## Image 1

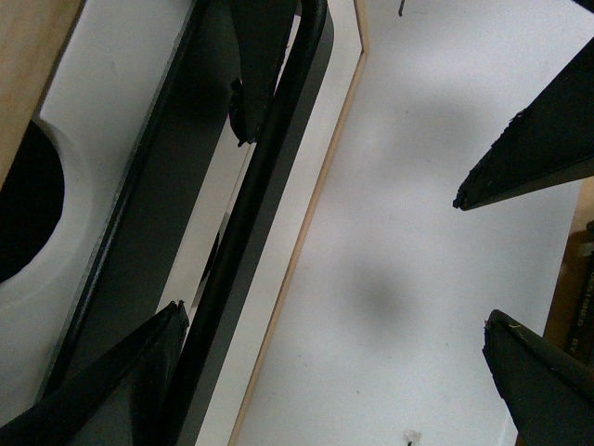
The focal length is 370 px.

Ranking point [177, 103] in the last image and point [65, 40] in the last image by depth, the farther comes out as point [177, 103] in the last image.
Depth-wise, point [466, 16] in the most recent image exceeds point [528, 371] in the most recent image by 191 millimeters.
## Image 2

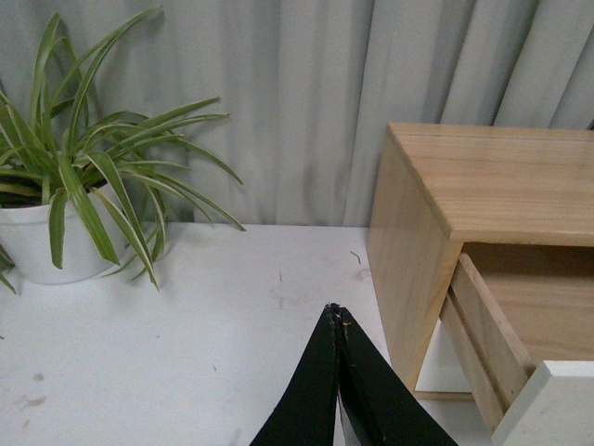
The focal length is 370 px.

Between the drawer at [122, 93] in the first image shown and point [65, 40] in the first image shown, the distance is 16 millimeters.
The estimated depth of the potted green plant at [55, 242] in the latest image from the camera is 339 millimeters.
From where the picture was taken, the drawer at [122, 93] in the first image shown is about 91 millimeters away.
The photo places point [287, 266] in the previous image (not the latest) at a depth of 257 millimeters.
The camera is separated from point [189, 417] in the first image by 84 millimeters.
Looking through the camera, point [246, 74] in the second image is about 513 millimeters away.
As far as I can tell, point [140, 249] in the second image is 429 millimeters from the camera.
